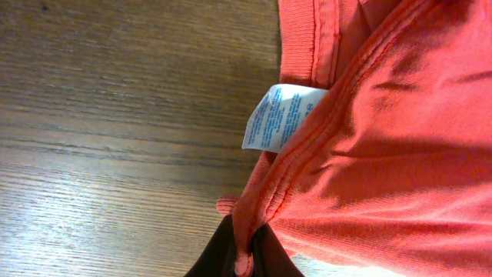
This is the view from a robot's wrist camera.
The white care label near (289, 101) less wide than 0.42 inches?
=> no
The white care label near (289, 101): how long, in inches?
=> 1.5 inches
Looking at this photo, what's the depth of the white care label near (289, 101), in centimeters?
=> 11.7 centimeters
